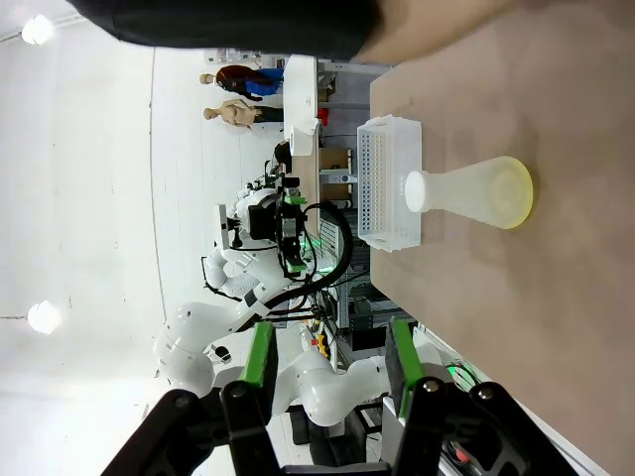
depth at the spot at 432,389 ... 10.4 centimeters.
the spot at 217,195 to the spot at 339,129 straight line ... 178.0 centimeters.
the spot at 422,176 depth estimate ... 41.8 centimeters.
estimated 3D distance, the spot at 422,176 to the spot at 376,137 ... 50.2 centimeters.
the spot at 504,114 distance to camera ... 46.8 centimeters.
the spot at 217,195 depth (from camera) ... 431.7 centimeters.
nearer to lens (the spot at 98,132 / the spot at 376,137) ... The spot at 376,137.
